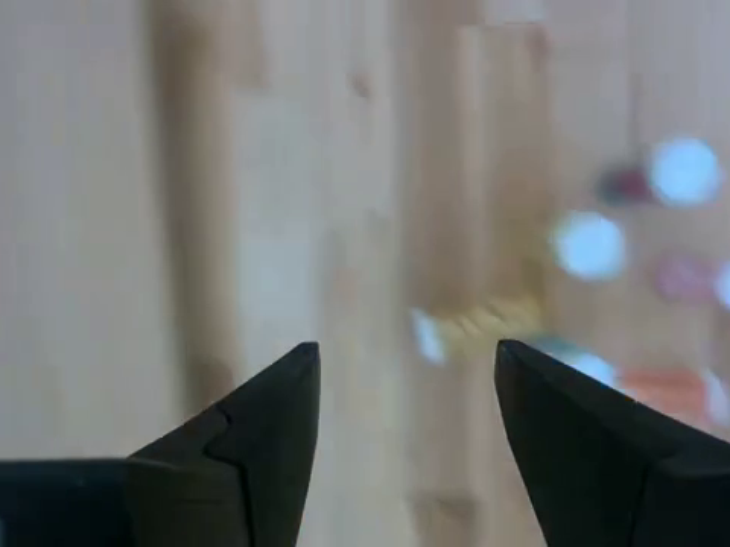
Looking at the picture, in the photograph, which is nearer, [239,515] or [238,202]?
[239,515]

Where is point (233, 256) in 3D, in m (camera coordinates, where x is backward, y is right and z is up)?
(-0.275, -0.074, 0.010)

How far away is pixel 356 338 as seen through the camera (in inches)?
10.92

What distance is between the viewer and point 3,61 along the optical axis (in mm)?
226

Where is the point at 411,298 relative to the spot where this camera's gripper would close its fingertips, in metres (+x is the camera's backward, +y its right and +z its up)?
(-0.166, 0.016, 0.006)

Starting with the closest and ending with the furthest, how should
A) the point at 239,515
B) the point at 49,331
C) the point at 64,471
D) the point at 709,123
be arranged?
the point at 64,471
the point at 239,515
the point at 49,331
the point at 709,123

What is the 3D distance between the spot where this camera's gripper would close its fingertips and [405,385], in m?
0.175

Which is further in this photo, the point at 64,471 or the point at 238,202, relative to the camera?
the point at 238,202

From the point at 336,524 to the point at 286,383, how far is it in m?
0.241

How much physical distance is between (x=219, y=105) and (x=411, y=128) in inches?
4.16

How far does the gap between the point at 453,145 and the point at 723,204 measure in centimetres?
15.0

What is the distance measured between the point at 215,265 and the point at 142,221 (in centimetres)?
5.4

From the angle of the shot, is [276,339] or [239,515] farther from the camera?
[276,339]

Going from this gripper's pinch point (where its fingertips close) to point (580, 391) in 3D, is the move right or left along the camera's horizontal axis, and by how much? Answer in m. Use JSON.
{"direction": "right", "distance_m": 0.025}

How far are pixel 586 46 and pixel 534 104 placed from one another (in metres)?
0.041

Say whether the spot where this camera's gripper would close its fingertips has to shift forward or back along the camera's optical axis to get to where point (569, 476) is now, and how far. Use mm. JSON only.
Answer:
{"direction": "back", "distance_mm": 34}

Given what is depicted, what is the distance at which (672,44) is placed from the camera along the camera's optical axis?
26.2 centimetres

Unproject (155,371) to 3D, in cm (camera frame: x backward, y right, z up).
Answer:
(-23.6, -10.1, -4.7)

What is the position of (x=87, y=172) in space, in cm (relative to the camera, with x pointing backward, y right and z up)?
(-23.0, -13.0, 4.8)

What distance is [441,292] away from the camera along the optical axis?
10.81 inches

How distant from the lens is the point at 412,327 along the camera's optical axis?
276 mm

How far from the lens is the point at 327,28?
0.872 feet

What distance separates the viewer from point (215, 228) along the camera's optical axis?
0.275 meters

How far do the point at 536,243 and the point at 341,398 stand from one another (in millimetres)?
139

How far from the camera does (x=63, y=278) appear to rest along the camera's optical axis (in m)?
0.233

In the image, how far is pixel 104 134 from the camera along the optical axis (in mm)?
228

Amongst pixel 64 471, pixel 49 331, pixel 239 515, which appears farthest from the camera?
pixel 49 331
